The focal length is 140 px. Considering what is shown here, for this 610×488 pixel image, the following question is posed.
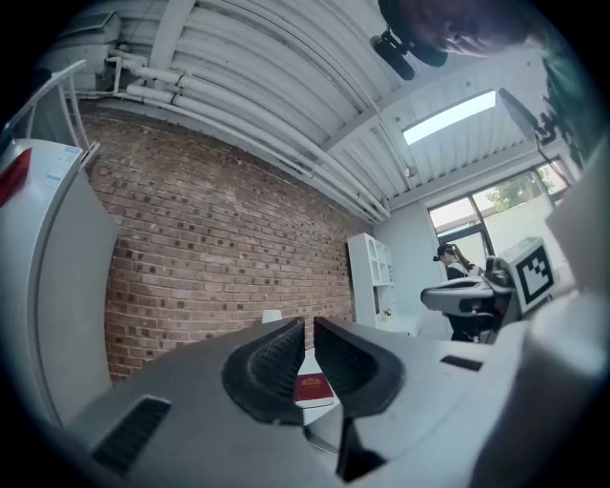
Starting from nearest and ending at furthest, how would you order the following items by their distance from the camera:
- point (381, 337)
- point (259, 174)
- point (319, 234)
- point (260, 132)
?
point (381, 337) → point (260, 132) → point (259, 174) → point (319, 234)

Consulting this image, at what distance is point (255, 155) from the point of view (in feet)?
4.238

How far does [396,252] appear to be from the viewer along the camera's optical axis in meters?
2.420

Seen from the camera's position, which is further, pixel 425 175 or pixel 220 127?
pixel 425 175

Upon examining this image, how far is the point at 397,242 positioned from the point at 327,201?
5.282 feet

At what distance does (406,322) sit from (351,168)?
2202 millimetres

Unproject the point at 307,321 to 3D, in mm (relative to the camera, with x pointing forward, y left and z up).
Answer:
(1155, -9, -670)

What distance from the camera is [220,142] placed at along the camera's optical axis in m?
1.041

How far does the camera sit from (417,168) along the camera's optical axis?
6.005 ft

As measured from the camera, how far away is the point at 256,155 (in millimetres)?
1300

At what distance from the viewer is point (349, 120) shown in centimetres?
126.0

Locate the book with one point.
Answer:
(313, 387)

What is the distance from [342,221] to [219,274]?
5.638ft

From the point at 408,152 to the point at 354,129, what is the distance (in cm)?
106.5

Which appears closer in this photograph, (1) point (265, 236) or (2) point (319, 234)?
(1) point (265, 236)

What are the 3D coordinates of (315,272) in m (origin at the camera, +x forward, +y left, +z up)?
(1.390, -0.085, -0.272)

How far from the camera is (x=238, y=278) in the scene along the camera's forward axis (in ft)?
2.943

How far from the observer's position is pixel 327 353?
0.087m
